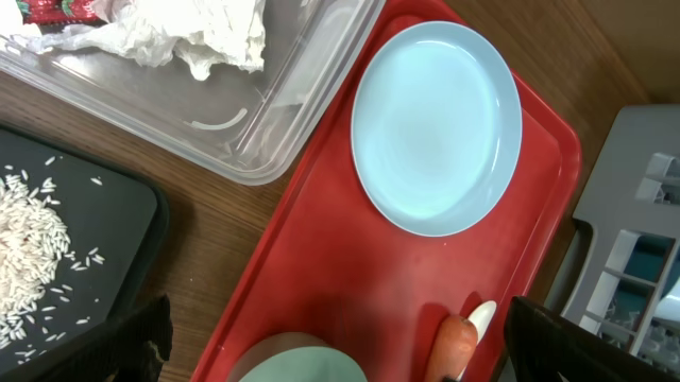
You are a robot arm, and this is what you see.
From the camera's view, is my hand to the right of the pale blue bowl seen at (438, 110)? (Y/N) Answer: N.
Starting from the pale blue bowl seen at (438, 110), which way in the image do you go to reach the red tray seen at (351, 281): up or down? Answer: Down.
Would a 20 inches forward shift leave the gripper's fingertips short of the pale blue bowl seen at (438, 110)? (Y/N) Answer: N.
